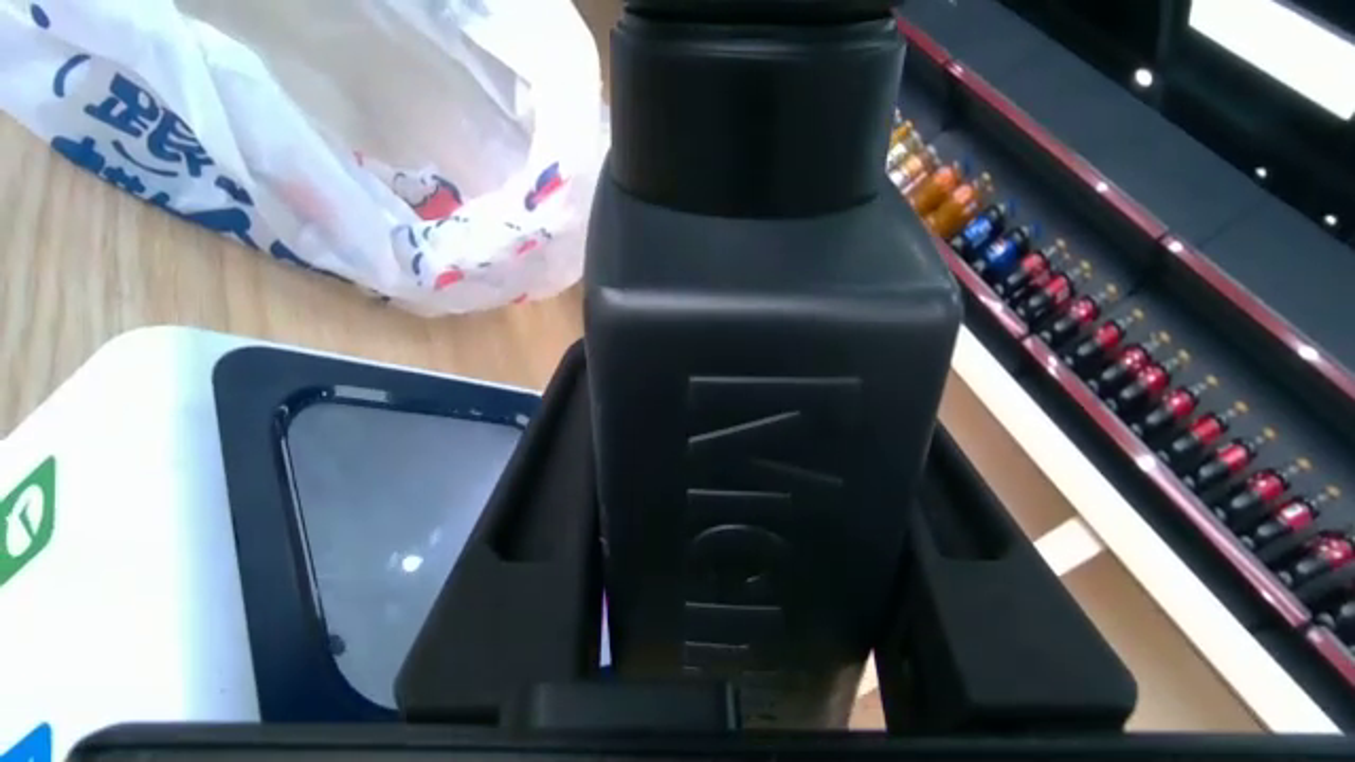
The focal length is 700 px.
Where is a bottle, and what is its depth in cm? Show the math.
Position in the image: (1231, 458)
Endpoints: (1186, 484), (1274, 434)
Size in the image = sqrt((1274 - 1186)**2 + (484 - 434)**2) = 101 px
Real size ~ 23.1 cm
Distance from the camera = focal length * real size / size in the image = 700 * 23.1 / 101 = 160.1 cm
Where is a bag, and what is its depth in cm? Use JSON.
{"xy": [369, 134], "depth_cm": 35.7}
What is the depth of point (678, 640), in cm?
8.9
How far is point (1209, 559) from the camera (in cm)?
165.8
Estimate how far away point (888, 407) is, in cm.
6.9
